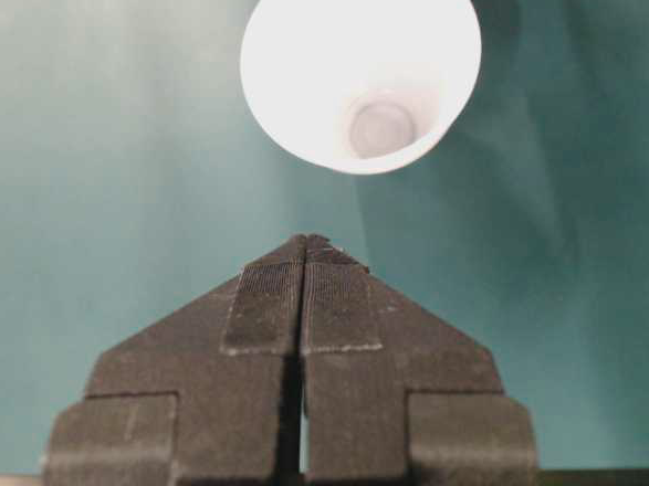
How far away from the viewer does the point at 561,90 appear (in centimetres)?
29.1

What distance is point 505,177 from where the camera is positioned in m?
0.287

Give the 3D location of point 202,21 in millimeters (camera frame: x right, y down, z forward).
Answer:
(-54, -99, 321)

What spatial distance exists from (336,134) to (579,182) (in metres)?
0.098

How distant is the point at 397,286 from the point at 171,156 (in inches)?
4.42

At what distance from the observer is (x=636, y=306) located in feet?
0.886

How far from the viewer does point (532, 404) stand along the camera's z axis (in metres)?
0.269

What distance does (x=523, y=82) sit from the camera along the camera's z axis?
0.964 ft

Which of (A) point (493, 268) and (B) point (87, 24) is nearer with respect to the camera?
(A) point (493, 268)

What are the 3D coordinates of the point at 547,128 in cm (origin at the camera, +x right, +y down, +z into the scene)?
(9.0, -4.6, 28.9)

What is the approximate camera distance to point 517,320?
275mm

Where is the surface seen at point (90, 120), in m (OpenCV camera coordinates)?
(-0.104, -0.054, 0.320)

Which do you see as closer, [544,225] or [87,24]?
[544,225]

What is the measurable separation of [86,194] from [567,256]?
20.2cm

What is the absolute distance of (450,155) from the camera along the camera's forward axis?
29.2 centimetres

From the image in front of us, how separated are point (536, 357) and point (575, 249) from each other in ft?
0.147

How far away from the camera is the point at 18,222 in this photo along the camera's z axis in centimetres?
31.5

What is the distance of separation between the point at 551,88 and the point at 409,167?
0.215 feet

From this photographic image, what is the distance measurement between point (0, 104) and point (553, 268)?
0.252 m

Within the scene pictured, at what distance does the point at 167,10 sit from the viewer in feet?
1.066
